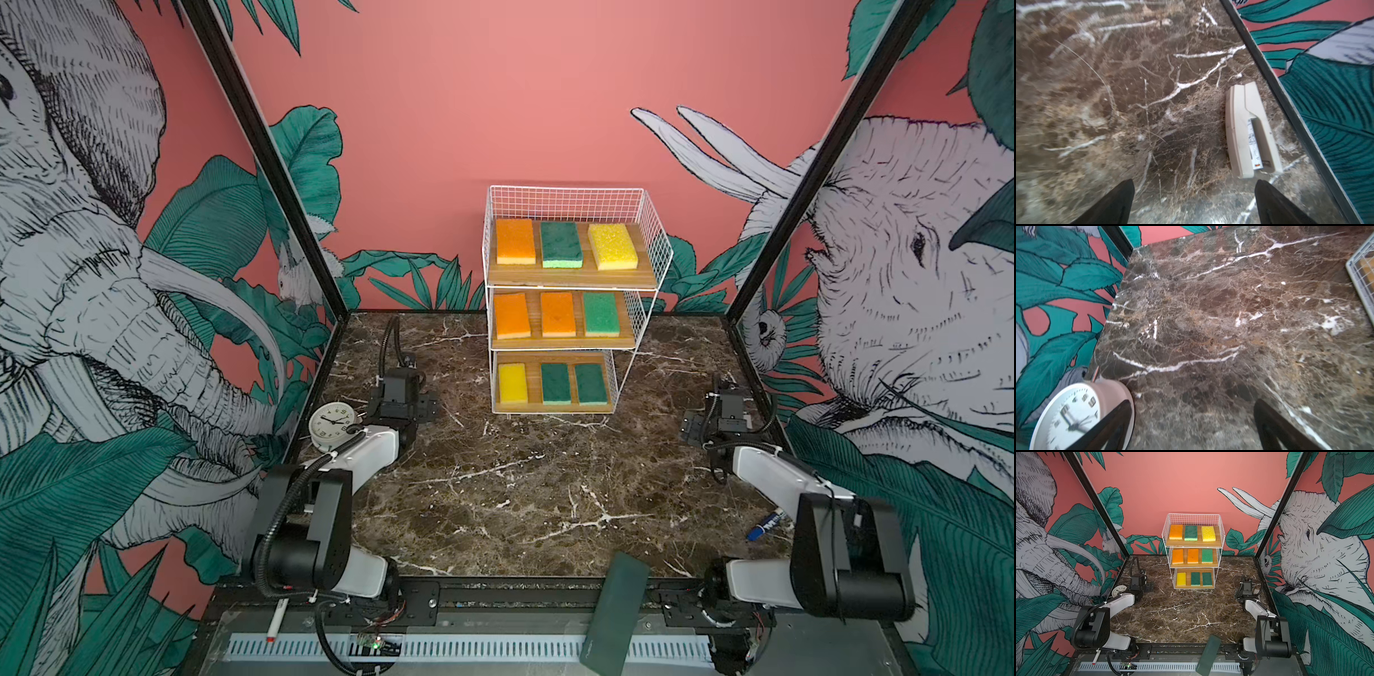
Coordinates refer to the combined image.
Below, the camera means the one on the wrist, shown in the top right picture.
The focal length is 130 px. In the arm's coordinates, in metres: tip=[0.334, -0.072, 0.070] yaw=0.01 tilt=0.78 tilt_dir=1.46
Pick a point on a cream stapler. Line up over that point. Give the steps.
Cream stapler: at (1251, 129)
Spot straight below the gripper: (1188, 176)
Error right in the picture ≈ 0.070 m
Error up in the picture ≈ 0.049 m
Picture right, in the arm's axes = (cos(yaw), sin(yaw)) = (cos(0.01), sin(0.01)) = (1.000, 0.010)
Picture up, in the arm's axes = (-sin(yaw), cos(yaw)) = (-0.010, 1.000)
Move = error right · picture right + error up · picture up = 0.070 · (1.000, 0.010) + 0.049 · (-0.010, 1.000) = (0.070, 0.050) m
Goal = tip + move = (0.334, -0.072) + (0.070, 0.050) = (0.404, -0.022) m
Length of the move = √(0.070² + 0.050²) = 0.086 m
Lined up before moving (within 0.02 m)? 0.086 ≥ 0.02, so no
